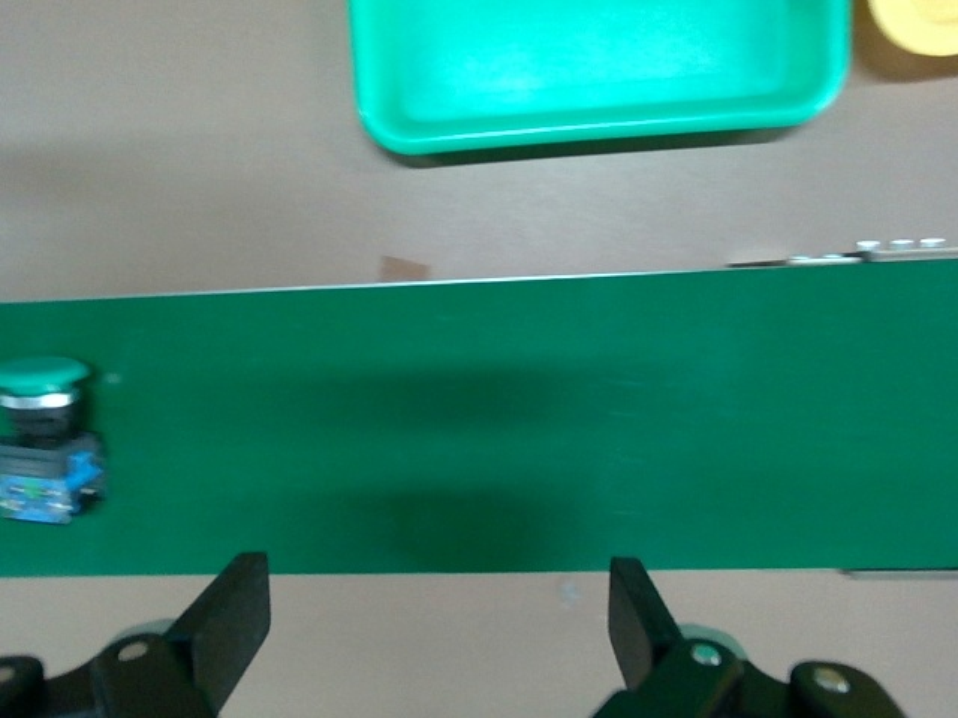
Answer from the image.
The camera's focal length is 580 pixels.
For moving the green-capped button to the green tray at (487, 74), state the direction in the image: up or down.
up
Compared with the green-capped button, is the green tray at (487, 74) further right or left in the photo?
right
Determine whether a 0.05 m forward translation of the gripper moves the fingertips beyond the point level with the green-capped button. Answer yes or no.
no
